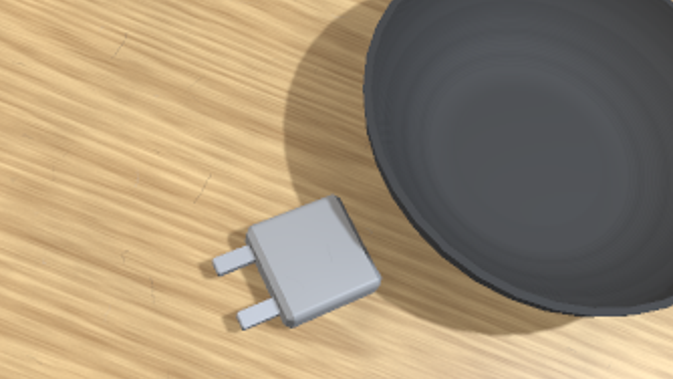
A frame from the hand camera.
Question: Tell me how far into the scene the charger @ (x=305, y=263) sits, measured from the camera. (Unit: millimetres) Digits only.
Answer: 281

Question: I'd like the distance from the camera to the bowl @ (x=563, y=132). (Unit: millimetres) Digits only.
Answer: 338

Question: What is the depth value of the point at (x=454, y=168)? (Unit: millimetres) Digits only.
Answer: 320

